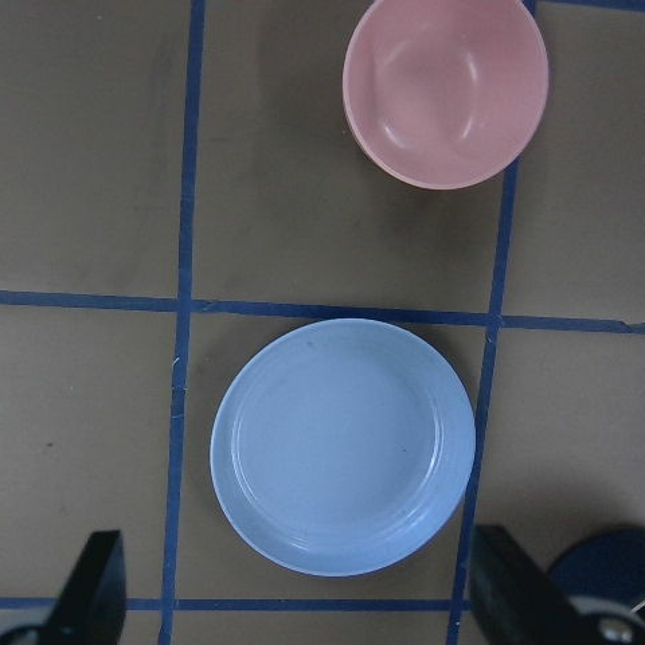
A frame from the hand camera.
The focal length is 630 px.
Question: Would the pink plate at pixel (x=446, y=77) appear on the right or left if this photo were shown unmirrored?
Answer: right

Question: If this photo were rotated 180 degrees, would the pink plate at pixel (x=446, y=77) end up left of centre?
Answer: yes

